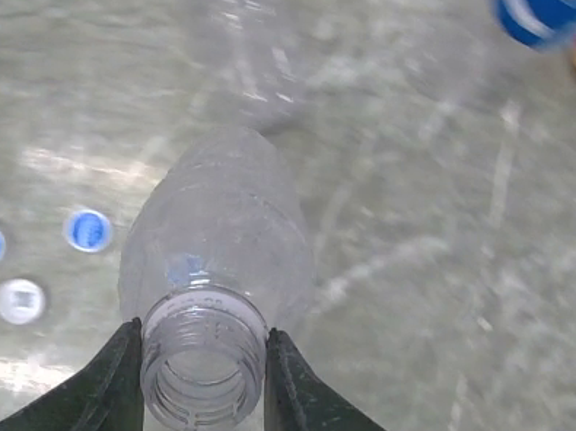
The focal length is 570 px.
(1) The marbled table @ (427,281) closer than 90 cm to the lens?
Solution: yep
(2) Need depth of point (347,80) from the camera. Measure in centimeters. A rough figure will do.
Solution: 43 cm
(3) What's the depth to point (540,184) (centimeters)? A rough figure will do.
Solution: 46 cm
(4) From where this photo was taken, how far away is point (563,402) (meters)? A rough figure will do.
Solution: 0.46 m
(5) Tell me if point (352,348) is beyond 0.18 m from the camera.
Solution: yep
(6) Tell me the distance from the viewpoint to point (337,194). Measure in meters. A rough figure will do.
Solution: 0.43 m
